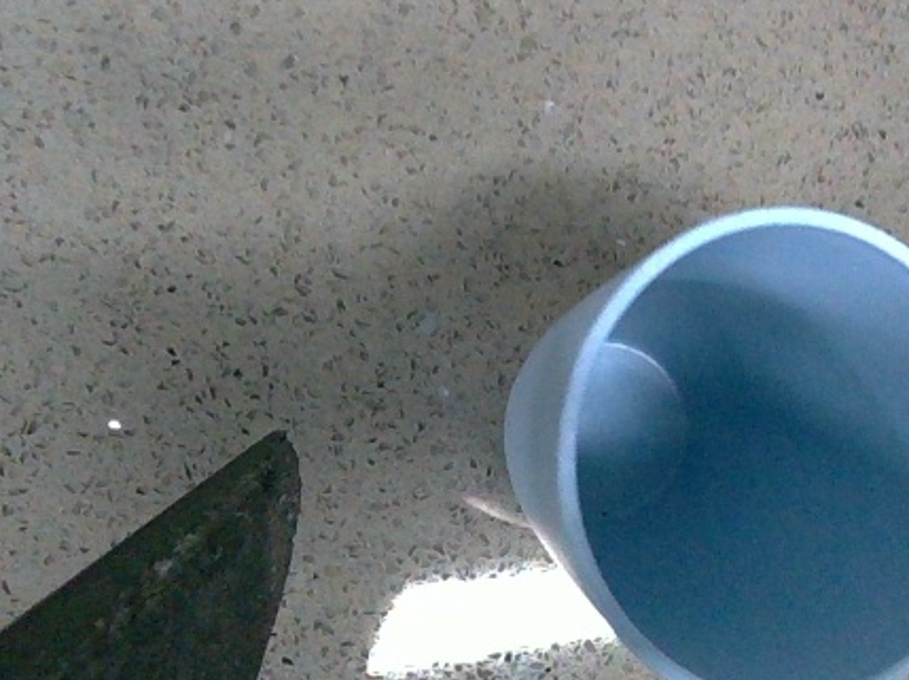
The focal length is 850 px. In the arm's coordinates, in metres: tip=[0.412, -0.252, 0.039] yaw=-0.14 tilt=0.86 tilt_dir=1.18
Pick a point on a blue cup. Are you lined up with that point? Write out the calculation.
Blue cup: at (759, 437)
Where the gripper would land, going straight down: (460, 532)
Error right in the picture ~ 0.061 m
Error up in the picture ~ 0.023 m
Picture right, in the arm's axes = (cos(yaw), sin(yaw)) = (cos(-0.14), sin(-0.14)) = (0.990, -0.140)
Picture up, in the arm's axes = (-sin(yaw), cos(yaw)) = (0.140, 0.990)
Move = error right * picture right + error up * picture up = 0.061 * (0.990, -0.140) + 0.023 * (0.140, 0.990) = (0.064, 0.014) m
New position = tip + move = (0.412, -0.252) + (0.064, 0.014) = (0.476, -0.238) m
Distance to move = sqrt(0.064**2 + 0.014**2) = 0.066 m
Lined up (within 0.02 m)? 0.066 >= 0.02, so no
